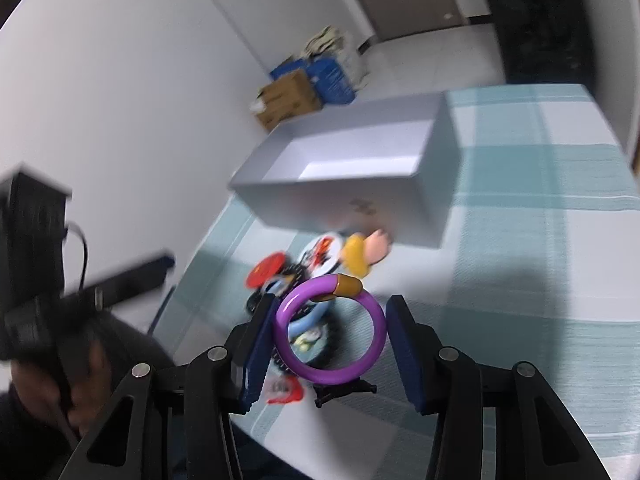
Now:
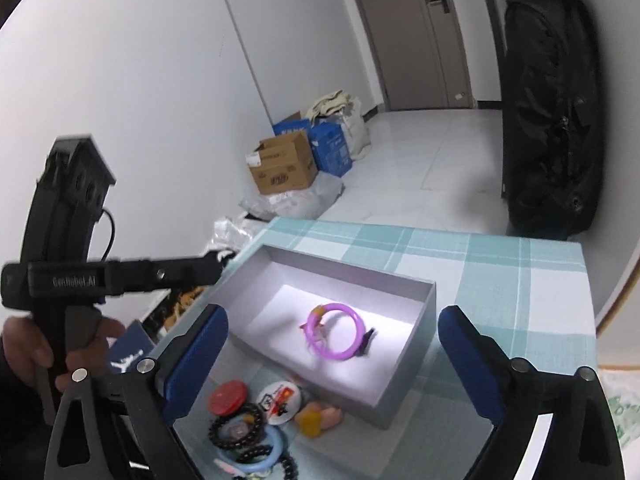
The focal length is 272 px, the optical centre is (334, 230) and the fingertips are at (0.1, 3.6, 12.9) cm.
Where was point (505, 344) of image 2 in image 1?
[534, 156]
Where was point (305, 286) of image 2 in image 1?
[327, 153]
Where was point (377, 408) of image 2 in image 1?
[417, 177]
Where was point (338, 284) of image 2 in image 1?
[356, 134]
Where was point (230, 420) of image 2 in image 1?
[270, 287]
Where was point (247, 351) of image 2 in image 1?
[280, 223]
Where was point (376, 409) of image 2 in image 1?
[416, 178]
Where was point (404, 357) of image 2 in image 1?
[429, 142]
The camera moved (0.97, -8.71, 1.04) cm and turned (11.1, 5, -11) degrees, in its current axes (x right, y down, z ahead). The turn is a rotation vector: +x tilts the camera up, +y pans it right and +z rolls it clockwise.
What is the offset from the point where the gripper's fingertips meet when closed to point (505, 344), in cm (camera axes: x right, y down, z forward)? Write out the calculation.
Same point in image 1: (534, 156)
Lens distortion: too large to triangulate
Depth: about 17.3 cm
Right of the camera: about 13.8 cm
Down from the camera: about 9.3 cm
Offset = (right, down, depth) - fingertips = (13.8, 9.3, 17.3) - (0.1, 3.6, 12.9) = (13.7, 5.7, 4.4) cm
Would the fingertips close on that exact spot? no
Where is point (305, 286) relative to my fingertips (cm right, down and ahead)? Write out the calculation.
Same point in image 1: (327, 153)
Lens distortion: small
Without the rotation = (327, 153) rotated by (-11.1, -5, 11) degrees = (313, 205)
Shift in y = 205 - 286 = -81 px
Pixels from centre = 205 - 230 = -25 px
Depth = (focal length * move down - pixels from centre * move ahead) / shift = (272 * (-8.71) - (-25) * 1.04) / (-81) = (-2369.12 - (-26)) / (-81) = -2343.12 / (-81) = 28.9 cm
Right of the camera: about -3.2 cm
Down from the camera: about 6.1 cm
Offset = (right, down, depth) - fingertips = (-3.2, 6.1, 28.9) - (0.1, 3.6, 12.9) = (-3.3, 2.5, 16.0) cm
Would the fingertips close on that exact spot? no
